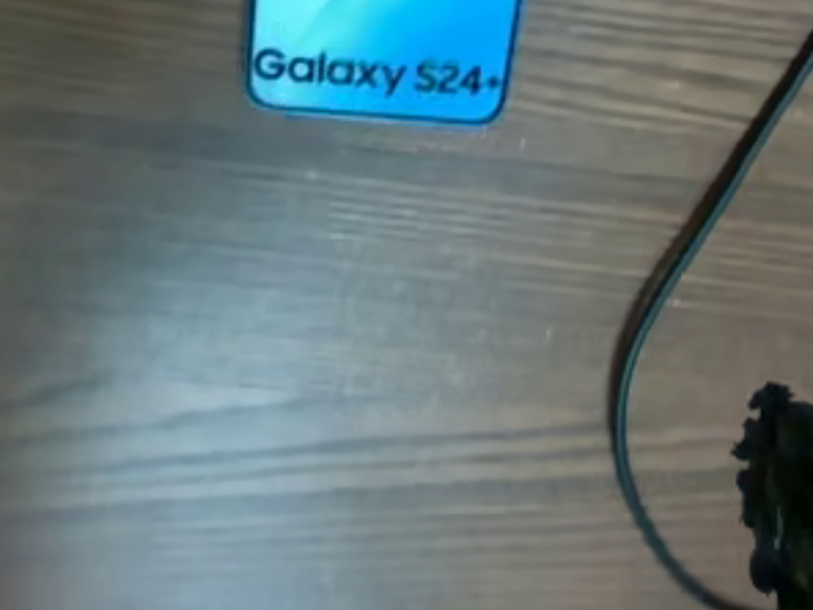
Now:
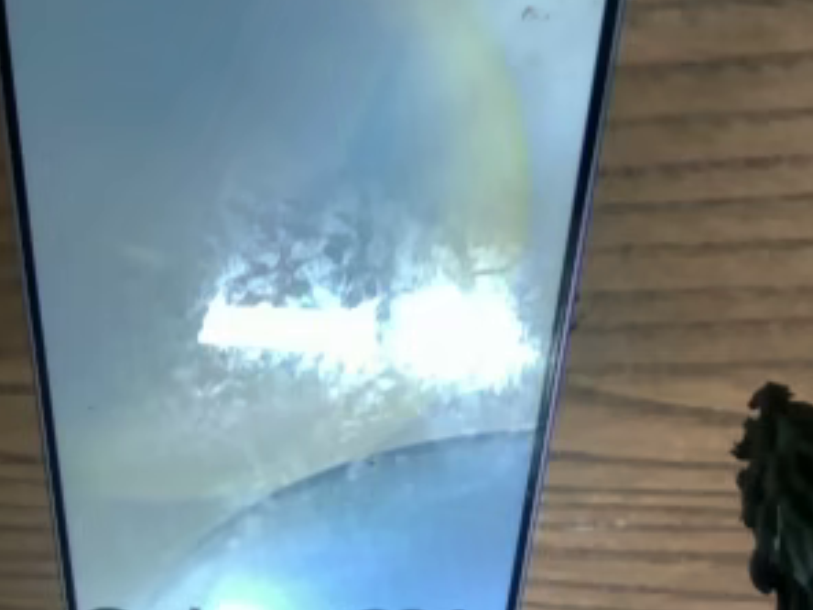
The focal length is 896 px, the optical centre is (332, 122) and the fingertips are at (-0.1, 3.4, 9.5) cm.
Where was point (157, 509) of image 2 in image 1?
out of view
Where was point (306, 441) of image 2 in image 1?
out of view
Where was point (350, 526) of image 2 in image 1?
out of view
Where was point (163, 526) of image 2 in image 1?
out of view
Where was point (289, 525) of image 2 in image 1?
out of view
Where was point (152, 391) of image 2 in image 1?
out of view
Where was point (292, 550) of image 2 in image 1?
[385, 9]
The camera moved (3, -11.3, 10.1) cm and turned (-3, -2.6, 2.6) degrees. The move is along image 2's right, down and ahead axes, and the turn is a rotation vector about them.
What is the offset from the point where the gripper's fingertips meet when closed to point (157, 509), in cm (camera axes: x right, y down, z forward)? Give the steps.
Match in image 1: out of view, so can't triangulate
Depth by eye ≈ 13.7 cm
Right of the camera = (x − centre x) × depth ÷ focal length = (157 − 332) × 13.7 ÷ 896 = -2.7 cm
Down from the camera = (y − centre y) × depth ÷ focal length = (509 − 122) × 13.7 ÷ 896 = 5.9 cm
Offset = (right, down, depth) − fingertips = (-2.7, 5.9, 13.7) − (-0.1, 3.4, 9.5) = (-2.6, 2.5, 4.2) cm
Would closing now pinch that exact spot? no
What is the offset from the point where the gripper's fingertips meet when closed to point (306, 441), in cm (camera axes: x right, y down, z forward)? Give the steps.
Match in image 1: out of view, so can't triangulate
Depth by eye ≈ 13.2 cm
Right of the camera = (x − centre x) × depth ÷ focal length = (306 − 332) × 13.2 ÷ 896 = -0.4 cm
Down from the camera = (y − centre y) × depth ÷ focal length = (441 − 122) × 13.2 ÷ 896 = 4.7 cm
Offset = (right, down, depth) − fingertips = (-0.4, 4.7, 13.2) − (-0.1, 3.4, 9.5) = (-0.3, 1.3, 3.7) cm
Would closing now pinch that exact spot? no
